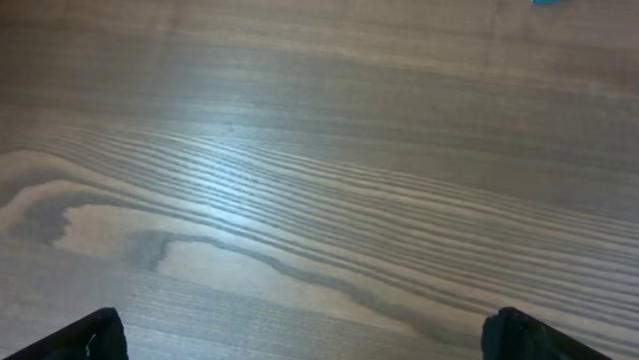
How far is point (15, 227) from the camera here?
0.415 m

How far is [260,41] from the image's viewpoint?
0.451m

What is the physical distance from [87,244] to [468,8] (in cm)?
49.1

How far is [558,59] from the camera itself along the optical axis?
408mm

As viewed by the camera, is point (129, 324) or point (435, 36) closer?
point (129, 324)

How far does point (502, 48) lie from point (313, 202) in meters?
0.261

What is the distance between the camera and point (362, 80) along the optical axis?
1.389 feet

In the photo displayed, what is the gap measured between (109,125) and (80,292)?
0.615 ft

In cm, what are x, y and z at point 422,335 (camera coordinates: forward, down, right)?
(34.4, 14.2, 9.3)

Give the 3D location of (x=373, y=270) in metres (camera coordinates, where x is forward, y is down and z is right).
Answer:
(0.365, 0.087, 0.052)

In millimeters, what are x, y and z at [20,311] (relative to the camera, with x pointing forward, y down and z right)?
(388, 138, -314)

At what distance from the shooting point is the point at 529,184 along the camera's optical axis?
374 mm

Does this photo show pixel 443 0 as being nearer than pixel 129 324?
No

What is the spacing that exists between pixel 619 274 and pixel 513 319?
341 mm

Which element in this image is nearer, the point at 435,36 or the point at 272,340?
the point at 272,340

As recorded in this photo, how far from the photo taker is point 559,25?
1.376ft

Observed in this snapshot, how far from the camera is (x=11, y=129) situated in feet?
1.487

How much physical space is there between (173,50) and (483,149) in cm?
37.0

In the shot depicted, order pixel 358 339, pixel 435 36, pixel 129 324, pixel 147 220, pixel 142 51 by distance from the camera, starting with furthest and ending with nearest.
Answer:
pixel 142 51 → pixel 435 36 → pixel 147 220 → pixel 129 324 → pixel 358 339

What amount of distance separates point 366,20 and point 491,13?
0.137m

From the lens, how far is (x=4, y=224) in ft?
1.371

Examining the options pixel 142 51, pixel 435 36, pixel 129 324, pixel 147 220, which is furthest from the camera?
pixel 142 51

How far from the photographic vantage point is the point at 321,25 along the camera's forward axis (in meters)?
0.449
